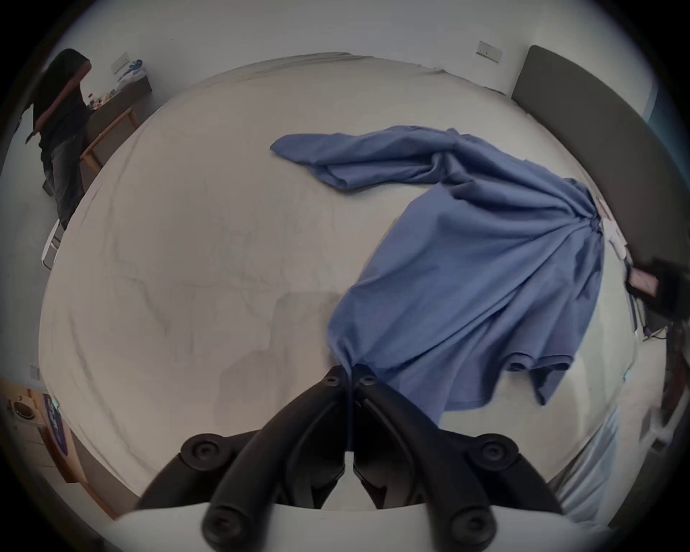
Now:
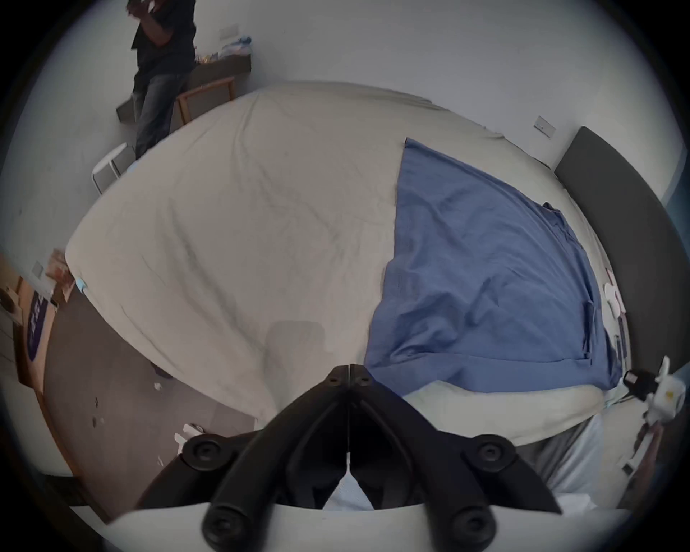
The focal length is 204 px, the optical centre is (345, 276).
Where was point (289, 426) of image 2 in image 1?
on the gripper
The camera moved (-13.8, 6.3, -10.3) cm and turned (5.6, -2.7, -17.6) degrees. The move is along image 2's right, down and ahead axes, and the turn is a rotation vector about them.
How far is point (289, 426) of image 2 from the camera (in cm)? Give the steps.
Match in image 1: it moves with the camera, so can't triangulate
Depth by eye ≈ 5.5 cm
